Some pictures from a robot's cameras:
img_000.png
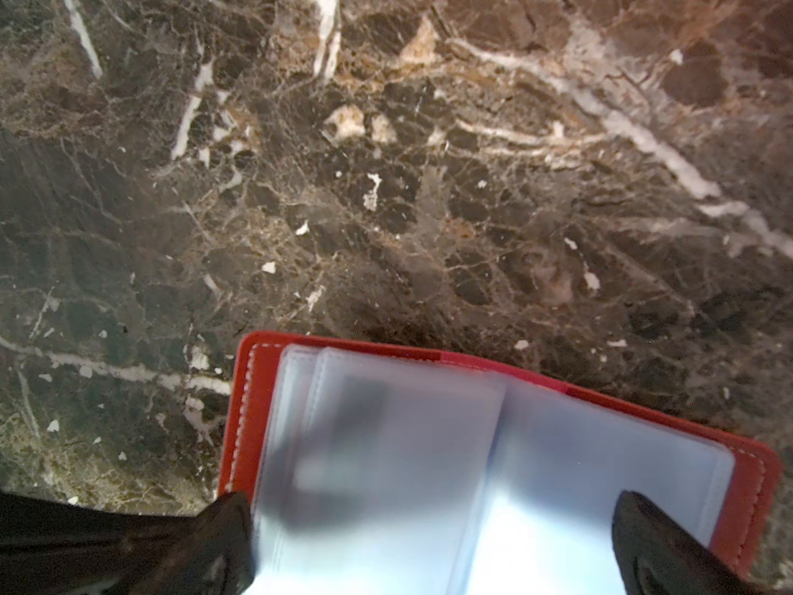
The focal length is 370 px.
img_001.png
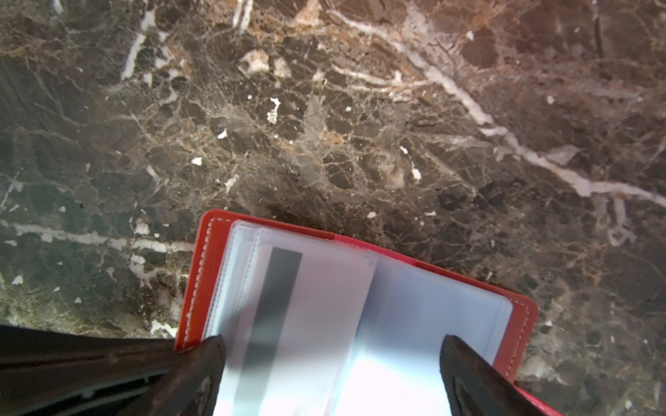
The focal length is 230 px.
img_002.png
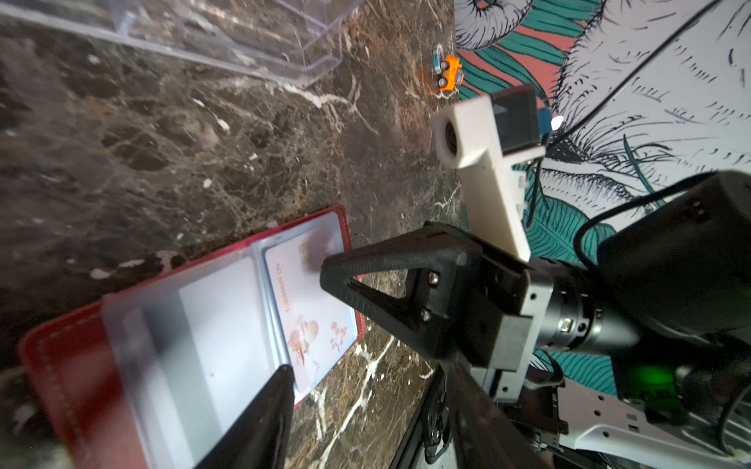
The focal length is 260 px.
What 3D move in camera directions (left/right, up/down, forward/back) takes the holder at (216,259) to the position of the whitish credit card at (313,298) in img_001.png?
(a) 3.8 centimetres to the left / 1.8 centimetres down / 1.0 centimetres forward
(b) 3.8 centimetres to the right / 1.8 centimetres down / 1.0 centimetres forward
(b)
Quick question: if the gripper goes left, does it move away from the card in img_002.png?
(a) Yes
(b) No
(b)
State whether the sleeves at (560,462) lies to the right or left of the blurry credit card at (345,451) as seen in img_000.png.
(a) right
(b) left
(a)
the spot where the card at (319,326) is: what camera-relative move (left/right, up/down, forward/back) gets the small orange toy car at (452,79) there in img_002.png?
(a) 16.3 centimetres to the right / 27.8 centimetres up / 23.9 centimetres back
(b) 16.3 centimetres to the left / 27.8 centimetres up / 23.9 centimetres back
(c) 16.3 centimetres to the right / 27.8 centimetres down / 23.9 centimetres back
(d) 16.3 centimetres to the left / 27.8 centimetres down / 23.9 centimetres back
(d)
